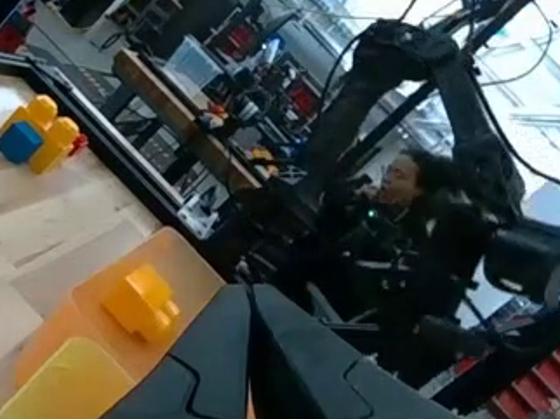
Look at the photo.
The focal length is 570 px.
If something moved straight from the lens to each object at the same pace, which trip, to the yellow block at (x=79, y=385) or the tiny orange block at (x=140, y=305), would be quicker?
The yellow block.
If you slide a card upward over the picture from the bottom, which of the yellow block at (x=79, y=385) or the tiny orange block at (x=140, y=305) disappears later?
The tiny orange block.
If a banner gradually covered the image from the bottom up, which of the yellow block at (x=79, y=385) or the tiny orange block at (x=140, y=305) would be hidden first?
The yellow block.
